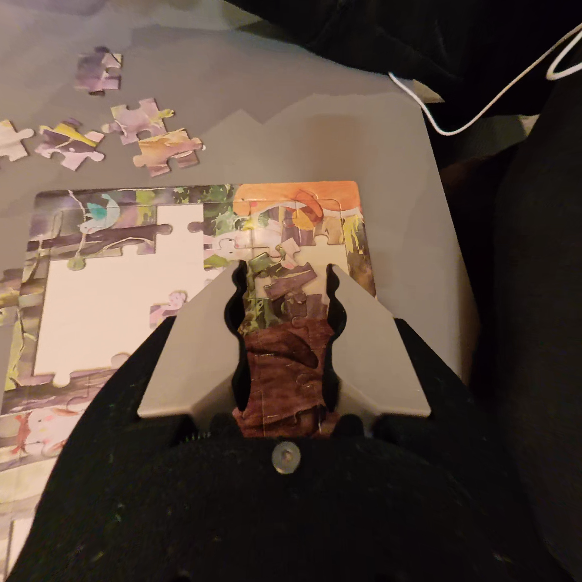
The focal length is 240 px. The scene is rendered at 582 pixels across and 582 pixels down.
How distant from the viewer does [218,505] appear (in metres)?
0.044

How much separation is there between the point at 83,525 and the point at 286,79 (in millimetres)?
265

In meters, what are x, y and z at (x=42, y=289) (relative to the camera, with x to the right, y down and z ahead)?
(-0.149, -0.001, 0.147)

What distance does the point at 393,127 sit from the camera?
0.637 feet

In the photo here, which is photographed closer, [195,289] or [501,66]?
[195,289]

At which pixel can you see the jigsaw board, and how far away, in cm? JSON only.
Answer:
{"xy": [94, 315], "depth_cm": 14.6}

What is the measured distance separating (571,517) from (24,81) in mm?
404

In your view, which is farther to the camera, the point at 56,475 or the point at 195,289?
the point at 195,289

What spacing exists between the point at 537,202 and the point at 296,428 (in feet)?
0.580

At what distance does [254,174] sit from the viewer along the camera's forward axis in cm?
17.6

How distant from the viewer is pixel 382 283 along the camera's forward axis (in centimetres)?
16.3

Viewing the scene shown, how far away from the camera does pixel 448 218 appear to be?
0.178 meters

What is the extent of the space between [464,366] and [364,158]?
6.32 inches

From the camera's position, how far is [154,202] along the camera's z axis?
0.541ft

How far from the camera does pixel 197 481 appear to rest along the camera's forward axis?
0.047 meters

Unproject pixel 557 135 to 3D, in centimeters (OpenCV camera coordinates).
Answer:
(13.5, -7.8, 12.3)

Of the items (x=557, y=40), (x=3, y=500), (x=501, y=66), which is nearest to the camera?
(x=3, y=500)

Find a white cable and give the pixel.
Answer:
[486, 111]

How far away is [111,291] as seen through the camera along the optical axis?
0.490 ft
